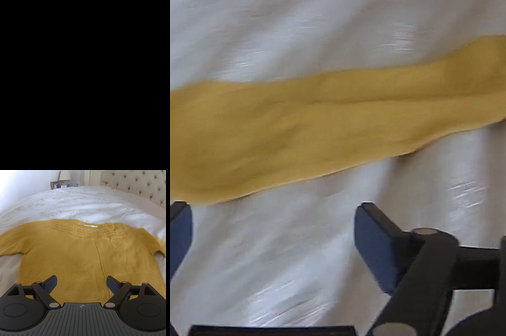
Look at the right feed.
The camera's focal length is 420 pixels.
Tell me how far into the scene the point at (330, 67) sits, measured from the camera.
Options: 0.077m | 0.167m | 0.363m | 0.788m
0.363m
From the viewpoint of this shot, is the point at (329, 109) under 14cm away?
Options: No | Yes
No
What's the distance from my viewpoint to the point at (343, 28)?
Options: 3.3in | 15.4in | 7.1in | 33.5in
15.4in
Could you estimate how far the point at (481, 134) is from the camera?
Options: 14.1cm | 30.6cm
30.6cm
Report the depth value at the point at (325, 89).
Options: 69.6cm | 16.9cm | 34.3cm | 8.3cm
34.3cm
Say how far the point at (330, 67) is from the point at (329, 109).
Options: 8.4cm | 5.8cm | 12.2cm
5.8cm
